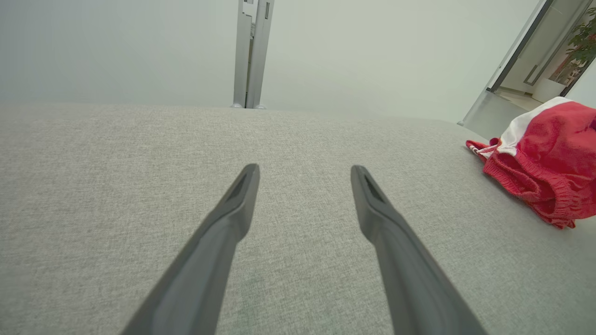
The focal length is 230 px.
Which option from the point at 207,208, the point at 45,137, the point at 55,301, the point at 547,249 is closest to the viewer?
the point at 55,301

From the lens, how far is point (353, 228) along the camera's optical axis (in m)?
0.197

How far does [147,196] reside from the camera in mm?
177

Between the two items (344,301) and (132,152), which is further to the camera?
(132,152)

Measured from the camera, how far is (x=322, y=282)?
0.507 ft

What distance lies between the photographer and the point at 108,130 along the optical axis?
23.3 cm

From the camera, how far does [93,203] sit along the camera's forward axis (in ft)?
0.529

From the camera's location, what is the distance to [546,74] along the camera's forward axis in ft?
10.180

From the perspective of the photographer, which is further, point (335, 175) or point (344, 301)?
point (335, 175)

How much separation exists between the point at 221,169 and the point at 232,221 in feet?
0.504

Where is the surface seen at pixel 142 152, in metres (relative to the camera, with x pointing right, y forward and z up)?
(-0.151, 0.216, 0.006)

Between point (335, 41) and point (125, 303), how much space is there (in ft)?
2.257

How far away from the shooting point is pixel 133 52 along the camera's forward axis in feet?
1.634

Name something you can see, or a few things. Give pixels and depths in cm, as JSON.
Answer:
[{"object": "garment", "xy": [545, 167], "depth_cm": 28.7}, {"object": "metal post", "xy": [258, 61], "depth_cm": 60.3}]

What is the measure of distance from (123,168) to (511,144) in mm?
492

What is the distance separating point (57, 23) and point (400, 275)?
0.698 metres

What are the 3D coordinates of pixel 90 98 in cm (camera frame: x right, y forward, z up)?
(-49.6, 52.0, 14.4)

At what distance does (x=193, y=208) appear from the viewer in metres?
0.178
